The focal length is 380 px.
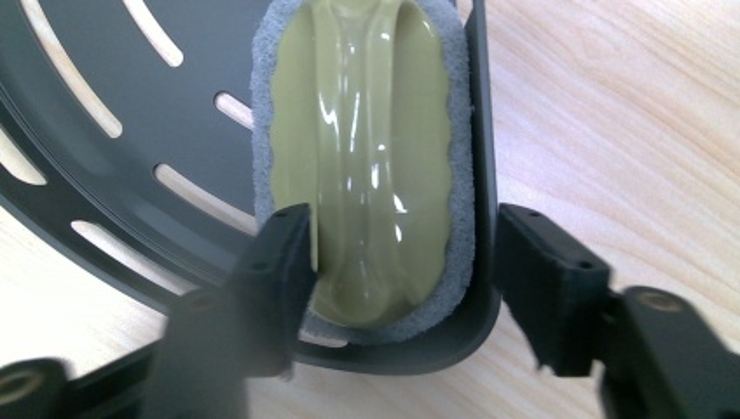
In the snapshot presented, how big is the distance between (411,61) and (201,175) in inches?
4.20

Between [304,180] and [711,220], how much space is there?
0.559ft

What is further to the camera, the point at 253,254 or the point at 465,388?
the point at 465,388

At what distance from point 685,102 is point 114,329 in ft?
0.869

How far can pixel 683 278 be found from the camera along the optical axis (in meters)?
0.160

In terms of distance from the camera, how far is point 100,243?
0.546ft

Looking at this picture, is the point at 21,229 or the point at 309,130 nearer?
the point at 309,130

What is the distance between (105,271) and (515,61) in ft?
0.578

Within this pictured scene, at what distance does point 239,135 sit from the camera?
163 millimetres

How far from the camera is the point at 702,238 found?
0.159 m

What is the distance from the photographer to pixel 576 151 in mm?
160

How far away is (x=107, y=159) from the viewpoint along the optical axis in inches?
6.50

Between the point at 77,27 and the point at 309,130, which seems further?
the point at 77,27

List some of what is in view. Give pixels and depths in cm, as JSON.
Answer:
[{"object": "tray", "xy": [105, 157], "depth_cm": 16.5}, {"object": "scrubber", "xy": [367, 157], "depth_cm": 9.8}]

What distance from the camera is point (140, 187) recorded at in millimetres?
165

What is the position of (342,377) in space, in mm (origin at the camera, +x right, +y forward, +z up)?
(-12, 166, -74)

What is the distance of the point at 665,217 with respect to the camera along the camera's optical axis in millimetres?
159

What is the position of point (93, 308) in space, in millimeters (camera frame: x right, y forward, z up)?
(-123, 168, -44)
